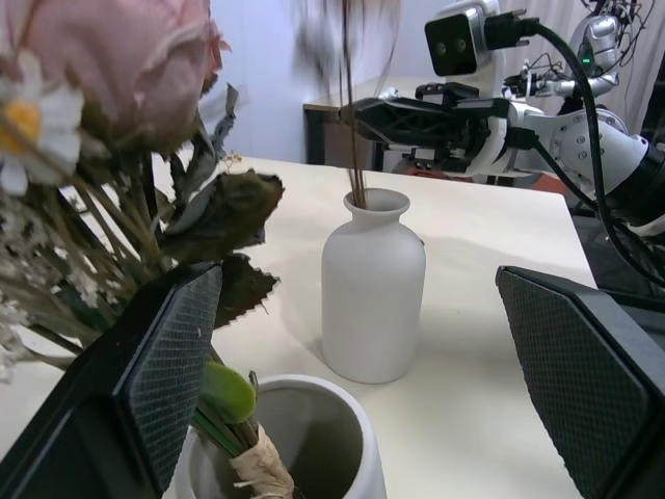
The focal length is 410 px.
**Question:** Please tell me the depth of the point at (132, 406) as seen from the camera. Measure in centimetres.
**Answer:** Maybe 5.8 centimetres.

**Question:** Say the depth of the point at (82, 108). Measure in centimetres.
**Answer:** I'd say 8.7 centimetres.

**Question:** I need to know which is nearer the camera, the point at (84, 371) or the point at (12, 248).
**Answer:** The point at (84, 371) is closer to the camera.

